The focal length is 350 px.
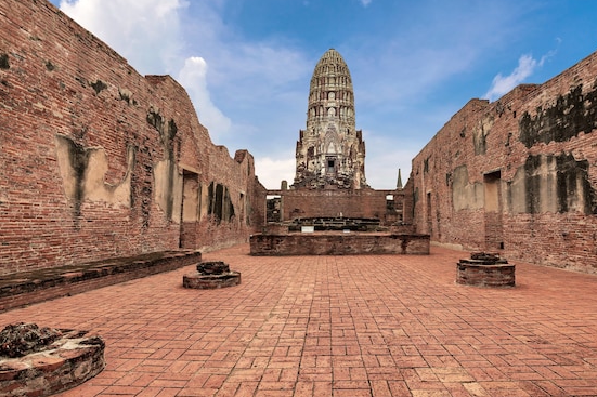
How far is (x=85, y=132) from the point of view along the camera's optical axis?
22.8ft

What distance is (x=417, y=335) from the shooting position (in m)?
3.53

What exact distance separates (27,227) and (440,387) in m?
6.28

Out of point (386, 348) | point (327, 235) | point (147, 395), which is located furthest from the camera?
point (327, 235)

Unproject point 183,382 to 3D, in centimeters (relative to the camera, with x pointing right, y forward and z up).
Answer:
(-83, 255, -133)

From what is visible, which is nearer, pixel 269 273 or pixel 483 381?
pixel 483 381

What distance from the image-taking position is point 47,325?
381 centimetres

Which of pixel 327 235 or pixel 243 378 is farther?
pixel 327 235

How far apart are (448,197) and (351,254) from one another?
25.1 ft

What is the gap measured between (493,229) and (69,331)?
12931 mm

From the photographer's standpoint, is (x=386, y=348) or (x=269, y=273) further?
(x=269, y=273)

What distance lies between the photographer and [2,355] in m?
2.57

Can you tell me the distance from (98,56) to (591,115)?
430 inches

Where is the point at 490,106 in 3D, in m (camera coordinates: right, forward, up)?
(6.93, 12.43, 3.34)

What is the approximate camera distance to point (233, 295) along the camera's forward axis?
542 cm

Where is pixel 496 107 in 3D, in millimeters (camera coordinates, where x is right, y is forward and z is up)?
(6834, 11853, 3146)

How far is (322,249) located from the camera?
38.0 feet

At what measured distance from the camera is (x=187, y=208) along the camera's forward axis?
40.2 feet

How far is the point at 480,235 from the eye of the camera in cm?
1304

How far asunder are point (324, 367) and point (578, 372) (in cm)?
194

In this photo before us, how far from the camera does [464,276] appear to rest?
6315 mm

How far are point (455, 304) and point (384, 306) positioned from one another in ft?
3.36

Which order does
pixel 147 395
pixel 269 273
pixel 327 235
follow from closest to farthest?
pixel 147 395, pixel 269 273, pixel 327 235
